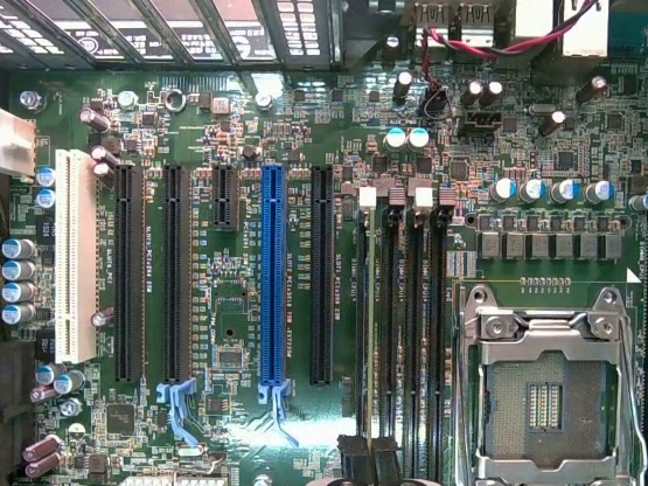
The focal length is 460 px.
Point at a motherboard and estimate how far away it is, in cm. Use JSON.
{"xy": [284, 265], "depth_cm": 19.7}
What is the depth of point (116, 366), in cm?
19.2
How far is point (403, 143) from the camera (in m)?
0.190
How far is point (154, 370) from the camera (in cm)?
19.9
